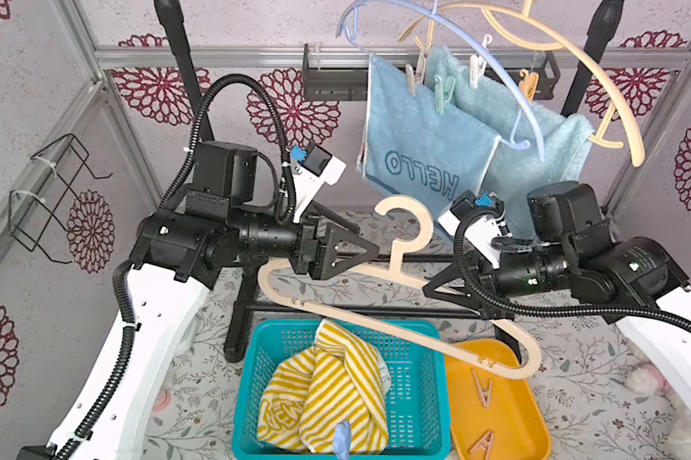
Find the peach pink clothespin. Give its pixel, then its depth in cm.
(484, 395), 90.3 cm
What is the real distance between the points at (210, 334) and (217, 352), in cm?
5.0
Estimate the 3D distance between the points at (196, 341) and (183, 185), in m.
0.573
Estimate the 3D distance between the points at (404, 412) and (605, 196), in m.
0.802
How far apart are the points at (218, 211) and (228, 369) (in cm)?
54.5
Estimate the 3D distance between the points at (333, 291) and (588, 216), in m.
0.665
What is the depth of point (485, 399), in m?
0.901
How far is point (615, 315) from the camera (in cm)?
47.6
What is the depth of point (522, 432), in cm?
86.8
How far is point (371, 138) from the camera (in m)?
0.847
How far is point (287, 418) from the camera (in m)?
0.856
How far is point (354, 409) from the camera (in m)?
0.830
